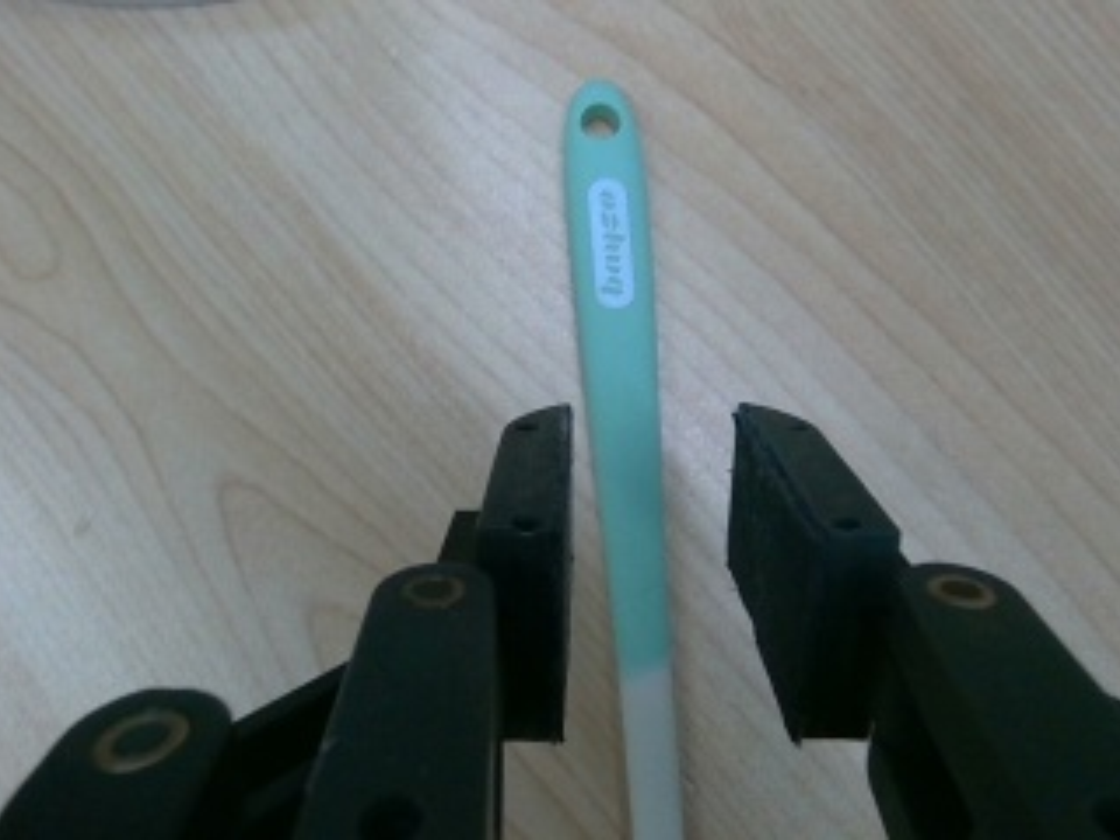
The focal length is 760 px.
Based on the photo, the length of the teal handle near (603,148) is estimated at 11.1 cm.
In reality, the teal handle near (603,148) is 1.4 cm wide.
